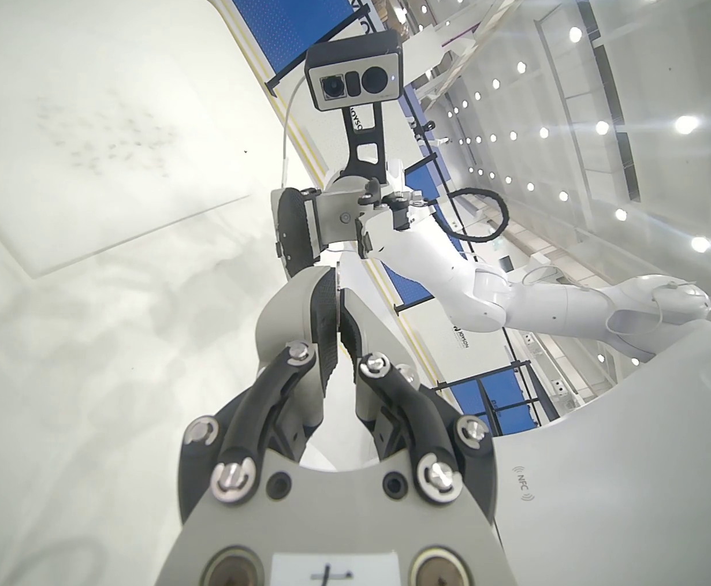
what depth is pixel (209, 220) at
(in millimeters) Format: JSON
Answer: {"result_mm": 302}
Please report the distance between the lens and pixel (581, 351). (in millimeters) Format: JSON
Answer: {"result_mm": 6112}
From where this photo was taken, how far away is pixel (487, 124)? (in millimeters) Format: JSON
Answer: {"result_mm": 7530}
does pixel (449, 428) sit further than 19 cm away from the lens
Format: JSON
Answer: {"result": false}
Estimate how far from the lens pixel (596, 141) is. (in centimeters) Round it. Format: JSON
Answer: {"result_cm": 571}
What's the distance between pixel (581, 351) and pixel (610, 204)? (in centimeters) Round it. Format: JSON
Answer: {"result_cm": 340}
